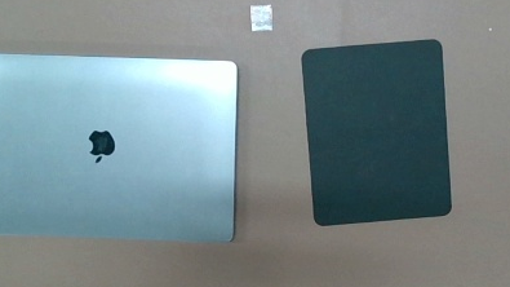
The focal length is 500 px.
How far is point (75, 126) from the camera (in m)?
0.57
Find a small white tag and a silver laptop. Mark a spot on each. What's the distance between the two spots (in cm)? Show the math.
Small white tag: at (261, 12), depth ≈ 57.8 cm
Silver laptop: at (97, 148), depth ≈ 57.6 cm
Gap in the image plane ≈ 24.5 cm
Depth gap = 57.8 - 57.6 = 0.2 cm
Distance = sqrt(gap in the image plane^2 + depth gap^2) = sqrt(24.5^2 + 0.2^2) = 24.5 cm
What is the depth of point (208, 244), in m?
0.59
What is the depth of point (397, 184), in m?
0.59
